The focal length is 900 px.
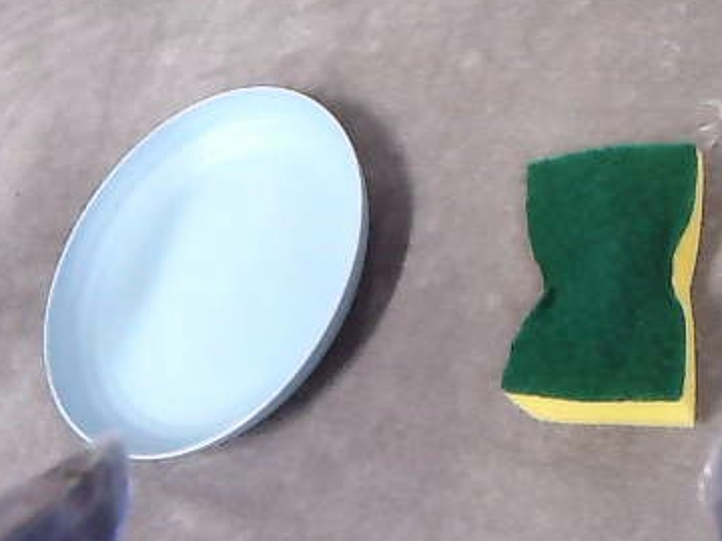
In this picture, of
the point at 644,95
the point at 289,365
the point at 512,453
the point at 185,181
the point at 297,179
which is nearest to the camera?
the point at 512,453

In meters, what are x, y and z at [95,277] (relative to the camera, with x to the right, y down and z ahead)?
(-0.146, 0.004, 0.512)

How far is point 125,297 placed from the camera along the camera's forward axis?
503 mm

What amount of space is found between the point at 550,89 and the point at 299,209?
0.137 m

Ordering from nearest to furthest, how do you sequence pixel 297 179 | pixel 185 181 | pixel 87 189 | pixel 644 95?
pixel 644 95, pixel 297 179, pixel 185 181, pixel 87 189

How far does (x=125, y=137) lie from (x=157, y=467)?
0.224 metres

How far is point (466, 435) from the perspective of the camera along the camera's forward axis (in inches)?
14.32

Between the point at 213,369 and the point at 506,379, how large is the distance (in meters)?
0.172

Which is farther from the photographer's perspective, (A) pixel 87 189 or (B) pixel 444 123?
(A) pixel 87 189

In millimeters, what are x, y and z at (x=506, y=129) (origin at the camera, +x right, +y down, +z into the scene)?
(67, -65, 415)

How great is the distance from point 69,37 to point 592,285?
476 mm

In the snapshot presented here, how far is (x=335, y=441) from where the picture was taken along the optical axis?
39.8cm

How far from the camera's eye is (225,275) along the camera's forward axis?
1.545 ft

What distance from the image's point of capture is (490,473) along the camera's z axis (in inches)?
13.83

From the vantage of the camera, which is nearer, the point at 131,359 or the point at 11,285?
the point at 131,359

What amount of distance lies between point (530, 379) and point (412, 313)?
91 millimetres

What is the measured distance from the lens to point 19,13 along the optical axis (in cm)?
71.8

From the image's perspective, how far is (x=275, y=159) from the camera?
0.484 meters

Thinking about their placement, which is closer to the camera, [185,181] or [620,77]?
[620,77]

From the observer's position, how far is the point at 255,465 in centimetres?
41.7

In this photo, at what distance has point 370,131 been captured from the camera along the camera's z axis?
46.3 centimetres

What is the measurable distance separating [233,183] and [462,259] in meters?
0.154

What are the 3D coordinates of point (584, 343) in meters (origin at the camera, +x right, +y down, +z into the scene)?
(0.079, 0.026, 0.315)
